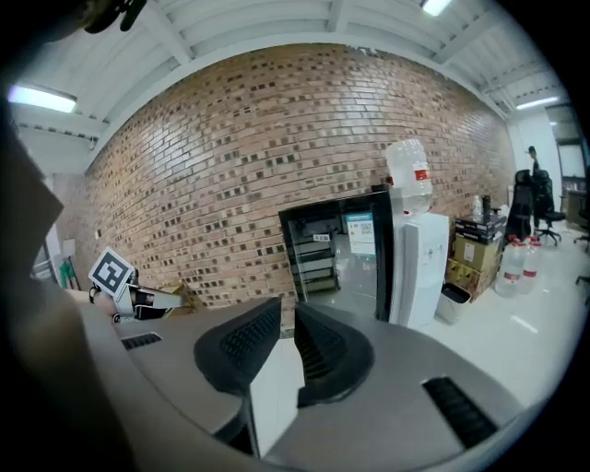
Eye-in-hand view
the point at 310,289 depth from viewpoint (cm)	53.2
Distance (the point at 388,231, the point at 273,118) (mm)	939
